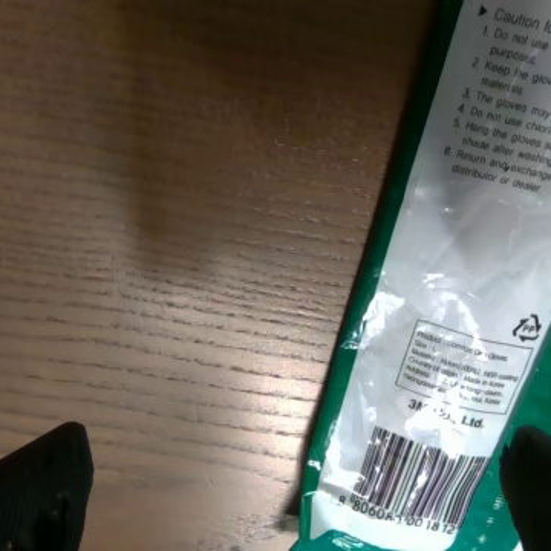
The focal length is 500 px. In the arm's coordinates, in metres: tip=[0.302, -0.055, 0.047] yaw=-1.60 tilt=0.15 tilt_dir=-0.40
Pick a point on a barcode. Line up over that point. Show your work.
Barcode: at (418, 482)
Going straight down, the gripper lands at: (280, 328)
Gap right in the image ≈ 0.043 m
Gap up in the image ≈ -0.049 m
Image right, in the arm's axes = (cos(yaw), sin(yaw)) = (cos(-1.60), sin(-1.60)) = (-0.029, -1.000)
Image up, in the arm's axes = (-sin(yaw), cos(yaw)) = (1.000, -0.029)
Move = gap right · image right + gap up · image up = 0.043 · (-0.029, -1.000) + (-0.049) · (1.000, -0.029) = (-0.050, -0.042) m
New position = tip + move = (0.302, -0.055) + (-0.050, -0.042) = (0.252, -0.097) m
Length of the move = √((-0.050)² + (-0.042)²) = 0.065 m
Lined up already (within 0.02 m)? 0.065 ≥ 0.02, so no
